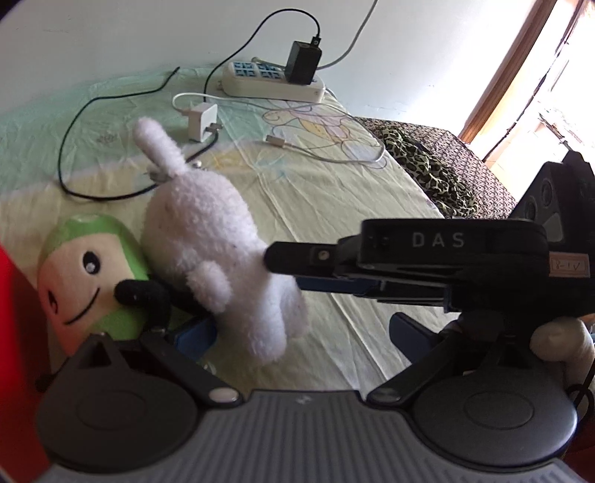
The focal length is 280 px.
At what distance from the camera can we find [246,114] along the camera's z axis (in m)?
0.33

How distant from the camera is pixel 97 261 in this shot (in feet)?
0.34

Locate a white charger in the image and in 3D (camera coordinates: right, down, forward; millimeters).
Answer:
[202, 122], at (-111, -137, 257)

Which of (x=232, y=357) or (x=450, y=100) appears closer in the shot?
(x=232, y=357)

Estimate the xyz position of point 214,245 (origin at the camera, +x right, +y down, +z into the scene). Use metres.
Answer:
(-0.046, -0.003, 0.133)

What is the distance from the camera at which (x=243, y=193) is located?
249mm

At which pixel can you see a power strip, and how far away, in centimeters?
(268, 80), 35.3 centimeters

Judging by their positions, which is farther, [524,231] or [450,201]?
[450,201]

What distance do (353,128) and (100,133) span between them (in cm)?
35.6

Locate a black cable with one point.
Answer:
[60, 162]

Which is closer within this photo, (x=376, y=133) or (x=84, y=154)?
(x=84, y=154)

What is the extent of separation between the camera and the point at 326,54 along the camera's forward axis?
507mm

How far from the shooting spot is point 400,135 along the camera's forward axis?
65.2 centimetres

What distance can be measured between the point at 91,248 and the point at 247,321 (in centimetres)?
8.7

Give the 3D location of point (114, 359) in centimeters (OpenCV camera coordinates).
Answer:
(-6.0, 3.4, 6.6)

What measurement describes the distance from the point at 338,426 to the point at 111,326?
0.336ft

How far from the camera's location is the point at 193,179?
0.14m

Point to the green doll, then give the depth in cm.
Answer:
(89, 275), 9.9 cm

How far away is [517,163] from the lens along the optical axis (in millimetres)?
1702

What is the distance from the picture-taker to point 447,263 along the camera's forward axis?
0.08 m

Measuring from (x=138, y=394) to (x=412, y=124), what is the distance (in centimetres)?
98.5
